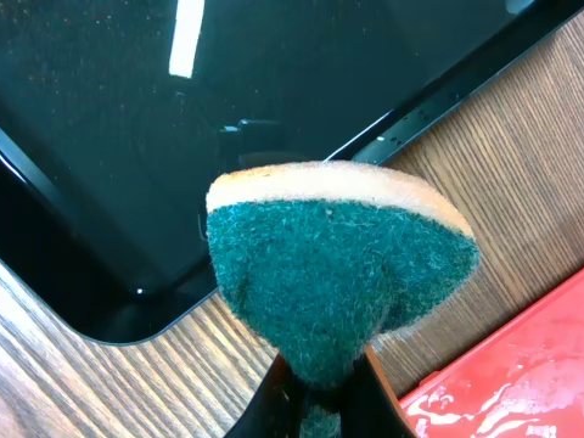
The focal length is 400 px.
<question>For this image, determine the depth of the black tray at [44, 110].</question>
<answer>17.7 cm</answer>
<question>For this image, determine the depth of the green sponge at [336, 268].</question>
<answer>7.0 cm</answer>
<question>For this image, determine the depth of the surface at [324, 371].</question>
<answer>7.4 cm</answer>
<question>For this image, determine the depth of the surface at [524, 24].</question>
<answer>17.4 cm</answer>
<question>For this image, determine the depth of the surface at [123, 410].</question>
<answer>20.8 cm</answer>
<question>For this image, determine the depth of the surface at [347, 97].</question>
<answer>18.5 cm</answer>
